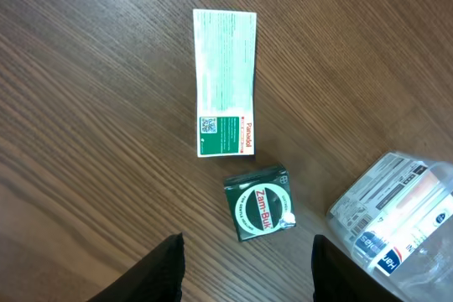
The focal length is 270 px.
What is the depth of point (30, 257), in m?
0.264
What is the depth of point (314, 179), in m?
0.295
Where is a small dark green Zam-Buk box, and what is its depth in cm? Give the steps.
Location: (257, 191)
Edge pixels: (230, 210), (291, 195)
Span in pixels = sqrt((291 - 230)**2 + (210 - 195)**2) = 63 px
True span ~ 6.0 cm
Depth = focal length * true span / span in pixels = 270 * 6.0 / 63 = 25.7 cm
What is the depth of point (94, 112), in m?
0.242
